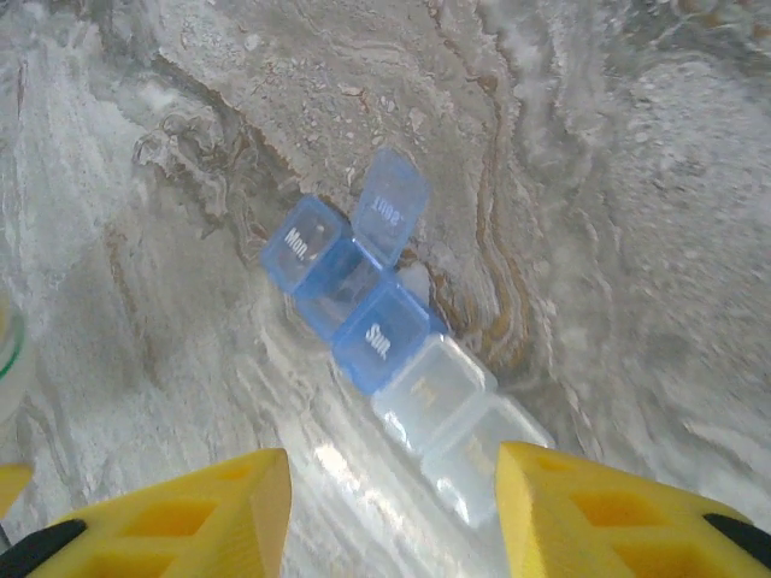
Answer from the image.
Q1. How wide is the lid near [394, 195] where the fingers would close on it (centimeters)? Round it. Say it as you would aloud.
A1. Three centimetres

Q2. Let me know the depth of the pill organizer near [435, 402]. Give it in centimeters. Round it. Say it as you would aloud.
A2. Seventeen centimetres

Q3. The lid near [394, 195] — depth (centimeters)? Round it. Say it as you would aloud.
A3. Twenty centimetres

